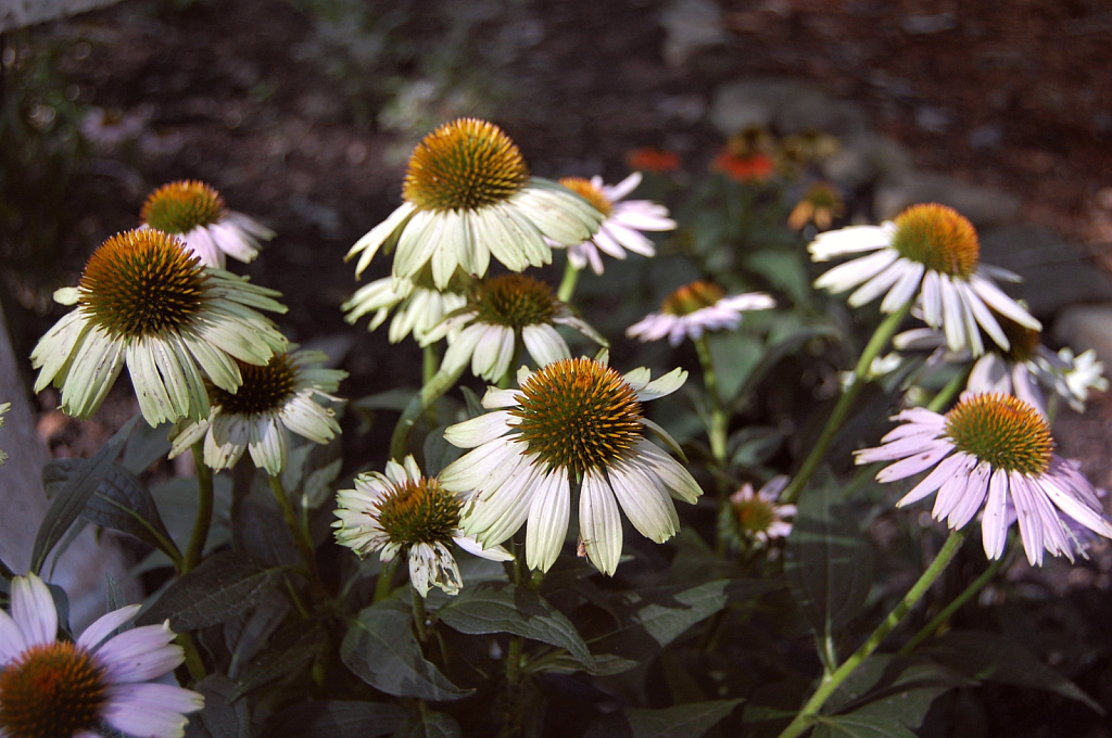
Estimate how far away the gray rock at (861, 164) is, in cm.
127.5
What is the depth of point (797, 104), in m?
1.407
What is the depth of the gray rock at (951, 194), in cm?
118.8
